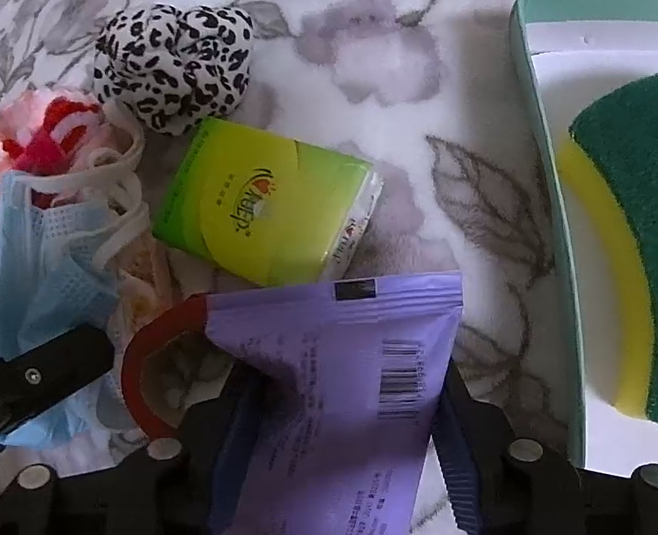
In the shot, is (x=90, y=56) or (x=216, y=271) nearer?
(x=216, y=271)

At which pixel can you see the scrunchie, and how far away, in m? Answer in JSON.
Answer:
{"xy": [178, 65], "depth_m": 0.140}

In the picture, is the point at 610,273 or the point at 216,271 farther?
the point at 216,271

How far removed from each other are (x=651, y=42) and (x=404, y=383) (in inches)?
5.77

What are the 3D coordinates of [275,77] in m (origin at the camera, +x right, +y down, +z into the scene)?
(-0.021, -0.074, 0.166)

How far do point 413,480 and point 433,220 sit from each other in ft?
0.253

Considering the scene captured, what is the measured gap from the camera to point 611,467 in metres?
0.106

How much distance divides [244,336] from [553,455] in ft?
0.233

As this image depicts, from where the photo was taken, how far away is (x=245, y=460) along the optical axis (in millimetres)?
91

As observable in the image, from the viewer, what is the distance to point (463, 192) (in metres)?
0.137

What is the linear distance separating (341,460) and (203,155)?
101 millimetres

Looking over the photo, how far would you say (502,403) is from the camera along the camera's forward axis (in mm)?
122

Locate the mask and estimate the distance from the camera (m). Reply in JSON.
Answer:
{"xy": [52, 256], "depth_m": 0.128}

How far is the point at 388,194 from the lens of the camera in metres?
0.144

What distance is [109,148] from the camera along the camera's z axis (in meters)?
0.152

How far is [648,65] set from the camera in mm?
121

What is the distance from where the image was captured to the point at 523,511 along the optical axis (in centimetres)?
6.4

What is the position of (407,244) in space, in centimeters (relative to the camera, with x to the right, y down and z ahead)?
(2.4, -0.7, 13.9)

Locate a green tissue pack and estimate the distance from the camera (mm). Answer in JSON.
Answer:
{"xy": [257, 197], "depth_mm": 130}

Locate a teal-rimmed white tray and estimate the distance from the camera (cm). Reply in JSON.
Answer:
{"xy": [551, 197], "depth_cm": 10.6}

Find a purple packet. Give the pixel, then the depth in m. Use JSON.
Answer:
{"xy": [338, 402], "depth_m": 0.101}

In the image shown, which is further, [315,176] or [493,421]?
[315,176]

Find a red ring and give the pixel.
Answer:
[144, 374]
